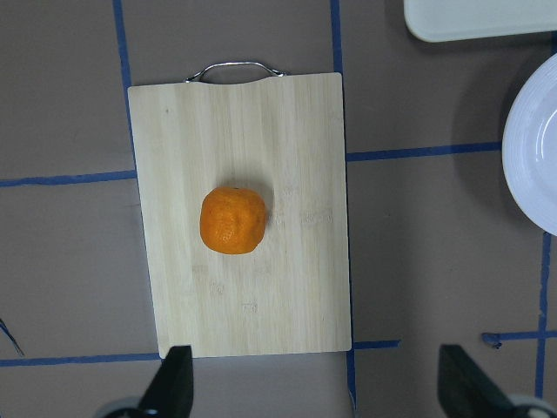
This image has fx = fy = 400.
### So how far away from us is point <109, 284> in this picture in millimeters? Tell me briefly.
That's 503 millimeters.

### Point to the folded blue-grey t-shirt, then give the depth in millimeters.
I can't spot any folded blue-grey t-shirt.

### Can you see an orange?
yep

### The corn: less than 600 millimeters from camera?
No corn in view, so I can't say.

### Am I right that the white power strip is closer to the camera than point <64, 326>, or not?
I don't see the white power strip anywhere in the frame.

